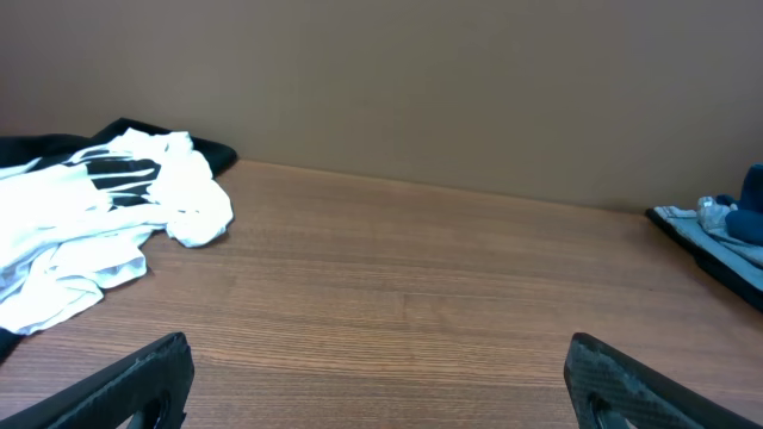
Q1. To grab the white cloth near [73, 237], do I steer left or right? Tell me briefly.
A1. Left.

Q2. If the gripper moves 35 cm in the direction it points, is it still short of the white cloth near [73, 237], or not? (Y/N)
A2. N

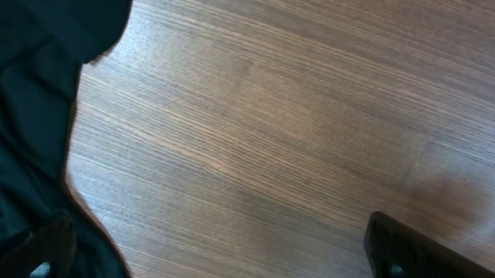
Q3. To grab the black garment near [27, 9], do I steer left or right? Tell me briefly.
A3. Left.

Q4. If the gripper moves 40 cm in the direction it points, is it still short of the black garment near [27, 9], or not? (Y/N)
A4. N

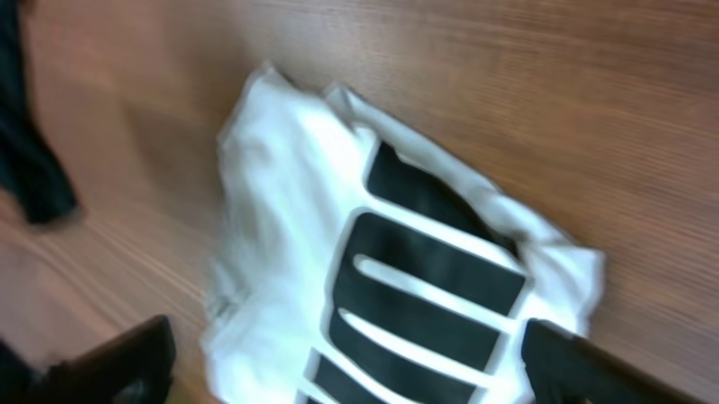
Q5. To grab the black garment near [34, 178], do I steer left or right? Tell me briefly.
A5. Left.

Q6. If the gripper moves 30 cm in the direction it points, is it still short of the white cloth near [300, 138], or not? (Y/N)
A6. N

